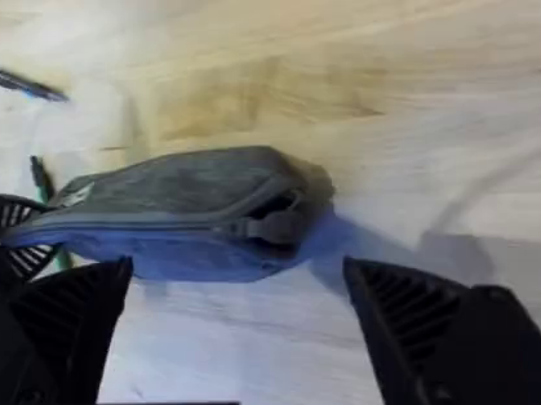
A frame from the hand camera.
check: width of the bag < 5 cm? Write 1 for yes and 0 for no.
0
Could you tell me how long the bag is in the real world (centimeters)? Answer in a sentence.
My estimate is 18.9 cm.
Depth to the bag, please. Measure in centimeters. Answer in a sentence.
It's about 25.6 cm away.
